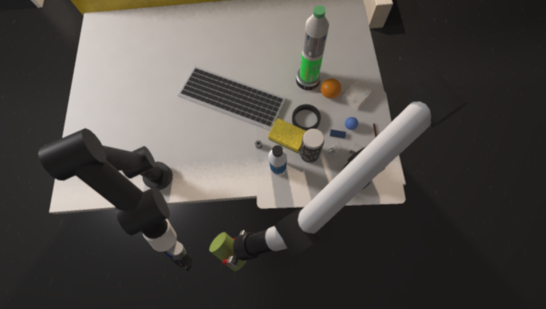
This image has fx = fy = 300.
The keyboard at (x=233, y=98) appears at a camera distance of one hundred one centimetres.
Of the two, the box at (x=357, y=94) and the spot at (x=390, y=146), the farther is the box at (x=357, y=94).
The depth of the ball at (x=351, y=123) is ninety-four centimetres.
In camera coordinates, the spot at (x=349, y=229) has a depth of one hundred sixty-one centimetres.
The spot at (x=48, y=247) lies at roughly one hundred sixty-three centimetres from the camera.
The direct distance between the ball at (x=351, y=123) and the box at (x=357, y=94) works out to eleven centimetres.
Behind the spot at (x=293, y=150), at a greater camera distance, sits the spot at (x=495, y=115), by eighty-six centimetres.
